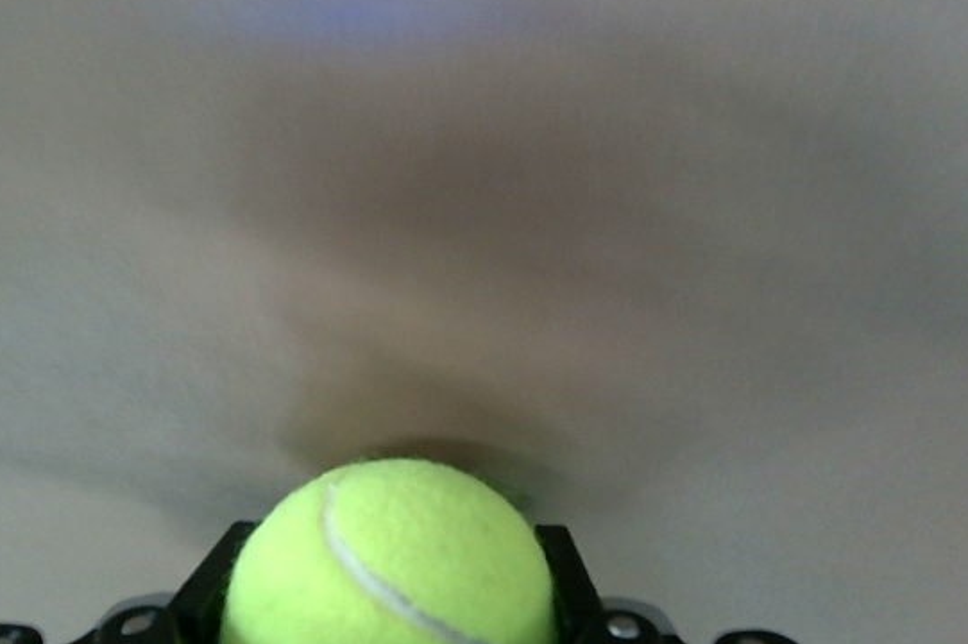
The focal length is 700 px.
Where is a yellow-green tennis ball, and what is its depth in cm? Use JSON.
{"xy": [387, 607], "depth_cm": 11.2}
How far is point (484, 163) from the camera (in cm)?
10.9
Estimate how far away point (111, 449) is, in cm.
15.6
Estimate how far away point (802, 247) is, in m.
0.113
